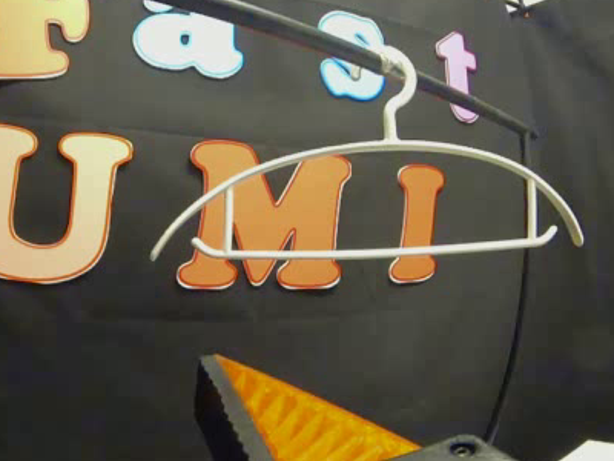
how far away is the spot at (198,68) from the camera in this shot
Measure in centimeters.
Close to 90.4 centimeters.
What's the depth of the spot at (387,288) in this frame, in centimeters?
Around 109.9 centimeters.
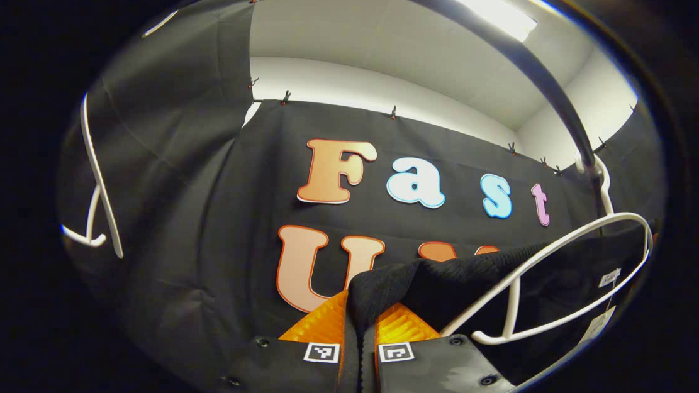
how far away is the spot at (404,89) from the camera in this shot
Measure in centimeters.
Close to 140.1 centimeters.
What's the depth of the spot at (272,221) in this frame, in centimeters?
Around 63.7 centimeters.
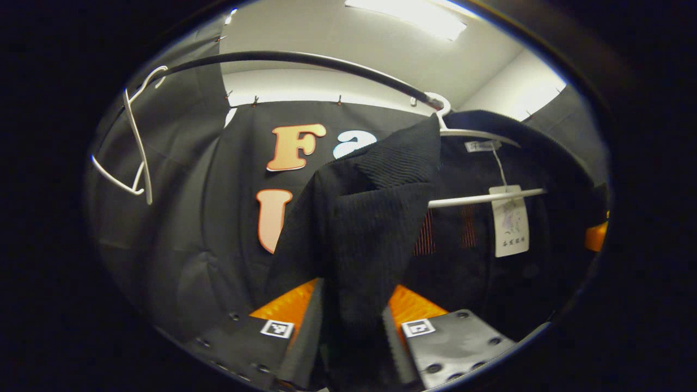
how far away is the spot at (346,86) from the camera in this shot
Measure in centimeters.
Close to 130.4 centimeters.
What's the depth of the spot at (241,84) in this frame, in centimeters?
Around 103.2 centimeters.
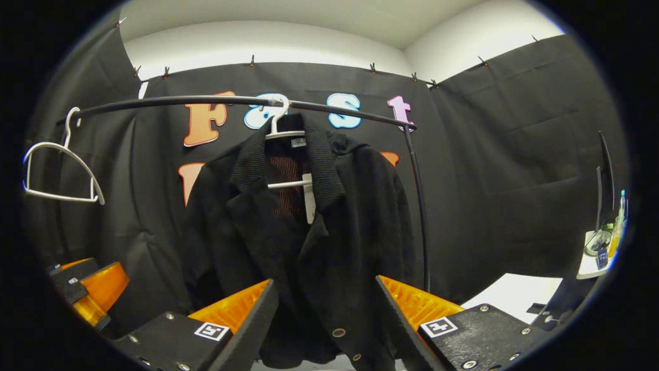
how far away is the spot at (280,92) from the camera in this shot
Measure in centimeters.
Close to 99.0 centimeters.
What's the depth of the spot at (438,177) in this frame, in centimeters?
Around 123.0 centimeters.
